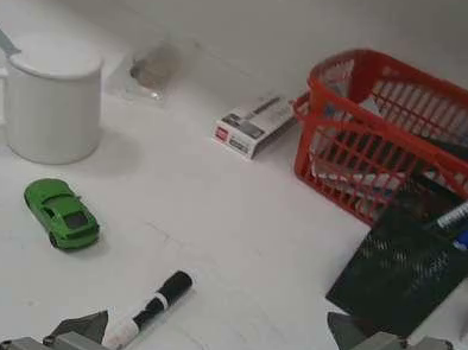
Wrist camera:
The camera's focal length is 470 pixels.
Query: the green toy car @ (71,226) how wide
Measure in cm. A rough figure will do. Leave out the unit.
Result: 4
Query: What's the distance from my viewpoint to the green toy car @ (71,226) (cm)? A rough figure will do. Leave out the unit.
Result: 37
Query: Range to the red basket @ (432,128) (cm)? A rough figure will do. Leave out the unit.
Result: 56
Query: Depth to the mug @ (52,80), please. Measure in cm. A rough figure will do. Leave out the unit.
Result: 39
